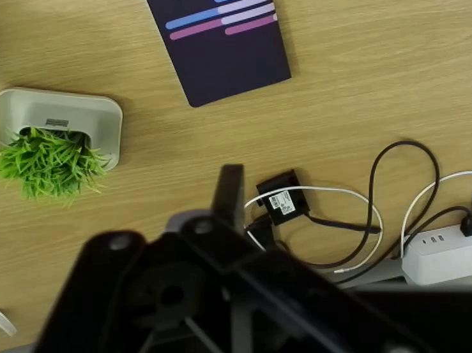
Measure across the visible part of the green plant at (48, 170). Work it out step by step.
Actual span ≈ 7.9 cm
Edge pixels: (44, 197), (55, 130)
Apparent span = sqrt((55 - 44)^2 + (197 - 130)^2) = 68 px
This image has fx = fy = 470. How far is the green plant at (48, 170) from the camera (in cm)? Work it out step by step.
Depth = focal length * actual span / apparent span = 470 * 7.9 / 68 = 54.6 cm
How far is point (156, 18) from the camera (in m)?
0.526
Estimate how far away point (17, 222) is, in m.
0.658
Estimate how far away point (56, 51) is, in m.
0.530
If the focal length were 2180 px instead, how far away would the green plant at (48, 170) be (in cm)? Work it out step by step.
Depth = focal length * actual span / apparent span = 2180 * 7.9 / 68 = 253.3 cm
